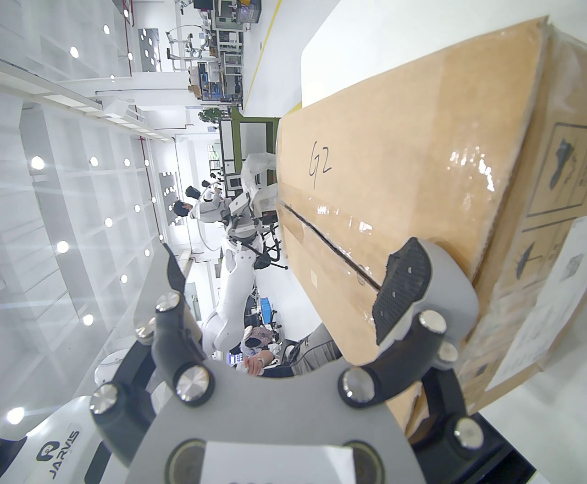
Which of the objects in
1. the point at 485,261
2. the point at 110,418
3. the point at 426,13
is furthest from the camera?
the point at 426,13

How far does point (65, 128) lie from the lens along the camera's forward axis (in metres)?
3.898

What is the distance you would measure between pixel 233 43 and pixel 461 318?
19.400 feet

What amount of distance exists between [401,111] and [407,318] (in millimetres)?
99

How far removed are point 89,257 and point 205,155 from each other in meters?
3.644

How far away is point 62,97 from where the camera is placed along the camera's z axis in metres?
3.432

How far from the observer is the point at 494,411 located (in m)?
0.223

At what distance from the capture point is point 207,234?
610.8cm

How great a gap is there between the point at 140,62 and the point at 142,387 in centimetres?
757.1

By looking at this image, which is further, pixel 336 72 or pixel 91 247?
pixel 91 247

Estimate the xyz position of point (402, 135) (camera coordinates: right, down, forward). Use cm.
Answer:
(5.8, -5.1, 10.8)

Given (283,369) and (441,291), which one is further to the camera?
(283,369)

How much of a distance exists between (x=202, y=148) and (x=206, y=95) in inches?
55.08

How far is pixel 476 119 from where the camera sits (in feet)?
0.239

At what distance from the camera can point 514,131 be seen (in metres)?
0.062

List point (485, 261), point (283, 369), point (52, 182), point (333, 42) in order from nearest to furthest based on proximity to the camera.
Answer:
point (485, 261) → point (333, 42) → point (283, 369) → point (52, 182)

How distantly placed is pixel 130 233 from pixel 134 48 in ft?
14.994

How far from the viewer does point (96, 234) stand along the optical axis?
14.653 feet

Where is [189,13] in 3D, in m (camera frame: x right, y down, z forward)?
(-2.216, -4.962, 4.431)

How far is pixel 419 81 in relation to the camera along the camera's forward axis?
9.4cm

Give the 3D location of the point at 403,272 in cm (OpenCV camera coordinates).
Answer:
(4.4, 1.4, 8.3)

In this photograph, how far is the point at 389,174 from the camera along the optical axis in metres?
0.120

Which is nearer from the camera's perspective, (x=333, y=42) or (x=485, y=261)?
(x=485, y=261)
